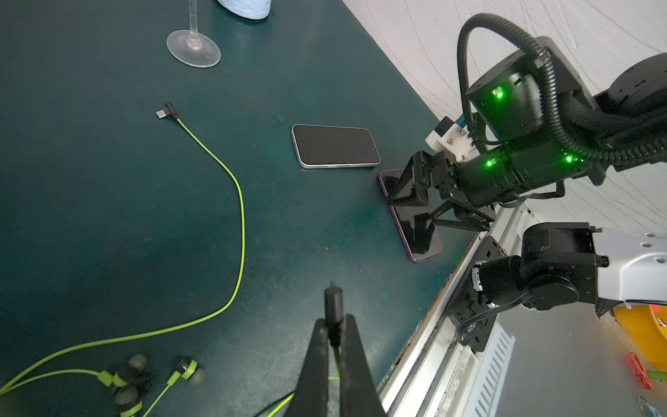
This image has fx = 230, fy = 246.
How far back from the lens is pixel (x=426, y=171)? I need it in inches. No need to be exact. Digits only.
12
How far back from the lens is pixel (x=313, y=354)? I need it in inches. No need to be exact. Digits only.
3
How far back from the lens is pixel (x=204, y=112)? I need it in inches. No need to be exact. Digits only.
12
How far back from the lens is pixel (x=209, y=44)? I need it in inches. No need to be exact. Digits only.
14
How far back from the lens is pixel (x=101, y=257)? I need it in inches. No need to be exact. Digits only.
8
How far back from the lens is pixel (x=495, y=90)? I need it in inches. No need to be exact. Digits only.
8
